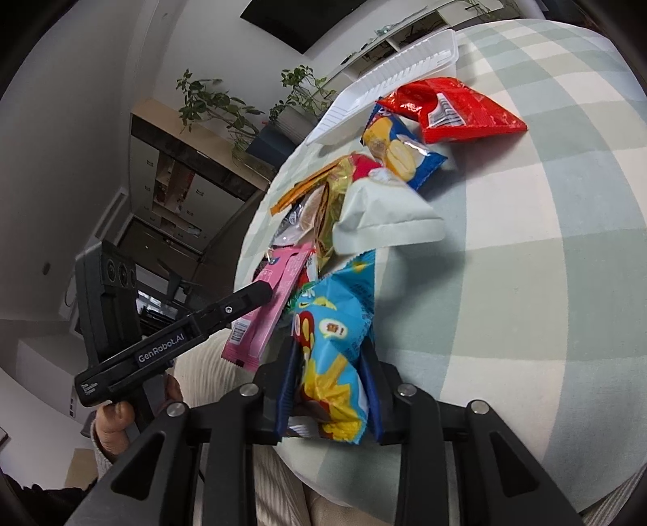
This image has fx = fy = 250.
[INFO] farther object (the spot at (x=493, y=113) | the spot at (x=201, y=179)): the spot at (x=201, y=179)
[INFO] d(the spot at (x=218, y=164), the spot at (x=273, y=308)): 347 centimetres
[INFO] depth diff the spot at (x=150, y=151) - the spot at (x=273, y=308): 257 centimetres
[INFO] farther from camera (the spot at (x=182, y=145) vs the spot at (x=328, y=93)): the spot at (x=182, y=145)
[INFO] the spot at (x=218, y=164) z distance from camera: 291 centimetres
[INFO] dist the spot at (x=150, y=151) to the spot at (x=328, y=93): 297 centimetres
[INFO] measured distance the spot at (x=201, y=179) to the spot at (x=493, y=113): 398 centimetres
